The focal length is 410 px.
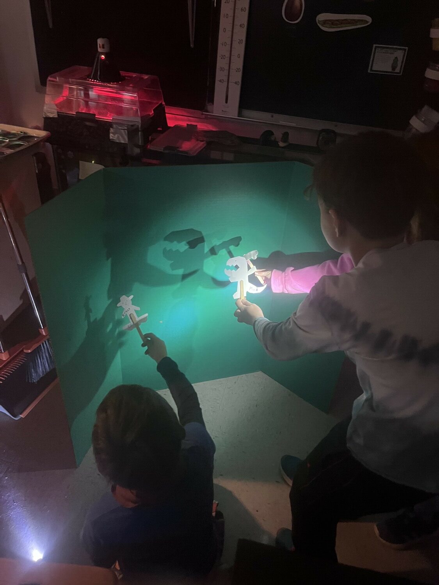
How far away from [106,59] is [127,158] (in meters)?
0.37

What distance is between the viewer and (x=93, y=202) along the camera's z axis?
0.91m

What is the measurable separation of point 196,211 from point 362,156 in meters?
0.45

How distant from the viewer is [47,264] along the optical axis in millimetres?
831

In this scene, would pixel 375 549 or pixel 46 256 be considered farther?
pixel 375 549

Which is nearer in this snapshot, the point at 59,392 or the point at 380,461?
the point at 380,461

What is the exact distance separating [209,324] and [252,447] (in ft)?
1.34

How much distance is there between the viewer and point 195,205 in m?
1.04

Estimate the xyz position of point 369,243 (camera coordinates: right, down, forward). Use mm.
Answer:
(279, -92, 760)

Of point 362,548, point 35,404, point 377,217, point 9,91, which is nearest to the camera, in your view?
point 377,217

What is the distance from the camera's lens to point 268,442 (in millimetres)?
1309

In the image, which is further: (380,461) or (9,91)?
(9,91)

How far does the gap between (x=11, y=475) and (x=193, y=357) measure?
0.63 meters

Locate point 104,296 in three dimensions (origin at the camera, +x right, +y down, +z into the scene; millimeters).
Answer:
(-302, 12, 1076)

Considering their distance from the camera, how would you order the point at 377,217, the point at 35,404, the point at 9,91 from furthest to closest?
the point at 9,91 > the point at 35,404 > the point at 377,217

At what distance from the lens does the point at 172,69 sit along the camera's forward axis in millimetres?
1478

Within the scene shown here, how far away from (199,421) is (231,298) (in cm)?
44

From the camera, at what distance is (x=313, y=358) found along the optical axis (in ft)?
4.38

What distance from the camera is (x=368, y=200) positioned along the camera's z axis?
0.71m

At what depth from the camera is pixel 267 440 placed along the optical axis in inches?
51.7

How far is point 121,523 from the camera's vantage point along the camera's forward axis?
0.76 meters

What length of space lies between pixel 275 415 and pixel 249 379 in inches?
6.7

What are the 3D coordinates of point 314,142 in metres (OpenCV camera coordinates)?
(0.35, -0.56, 1.53)
